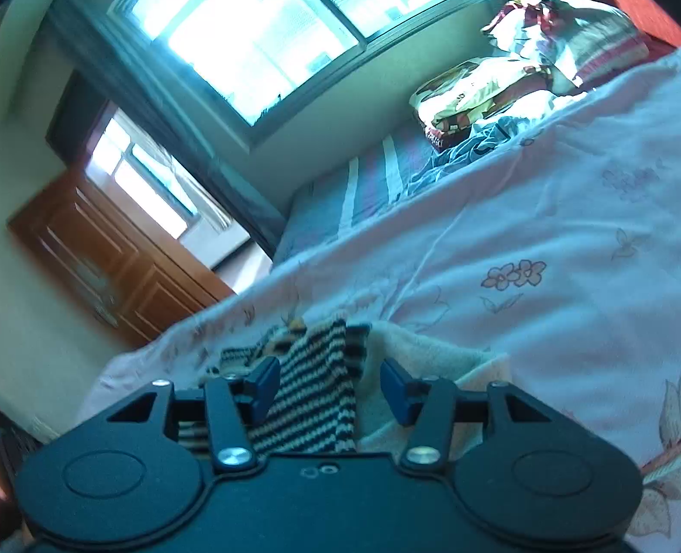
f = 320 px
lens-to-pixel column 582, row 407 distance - 0.09 metres
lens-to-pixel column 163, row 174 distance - 3.43 metres
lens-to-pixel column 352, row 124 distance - 1.53 metres
